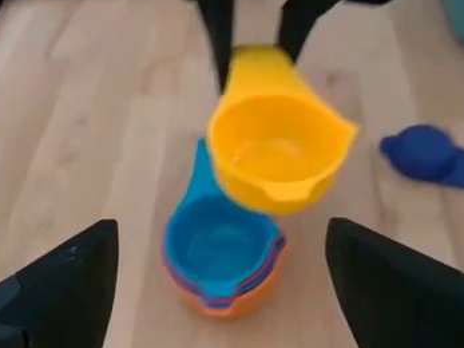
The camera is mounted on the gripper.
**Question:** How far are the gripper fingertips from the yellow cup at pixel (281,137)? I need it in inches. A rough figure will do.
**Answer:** 5 inches

